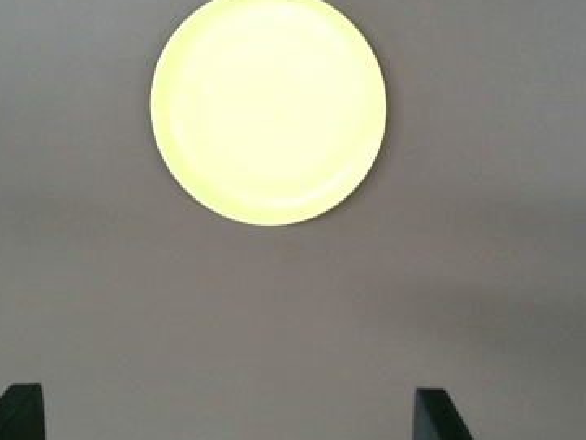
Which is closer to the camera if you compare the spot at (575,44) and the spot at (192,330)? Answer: The spot at (575,44)
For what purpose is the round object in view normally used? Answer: It appears to be a plate, which is normally used for serving food.
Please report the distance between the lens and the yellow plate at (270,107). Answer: Approximately 0.497 metres
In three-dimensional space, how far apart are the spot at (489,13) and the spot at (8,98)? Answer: Approximately 0.398 metres
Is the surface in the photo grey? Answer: Yes, the surface is grey.
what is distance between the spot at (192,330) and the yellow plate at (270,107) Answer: Approximately 0.206 metres
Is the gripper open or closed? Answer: The gripper is open.
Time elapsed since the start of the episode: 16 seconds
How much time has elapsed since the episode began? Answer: 16 seconds
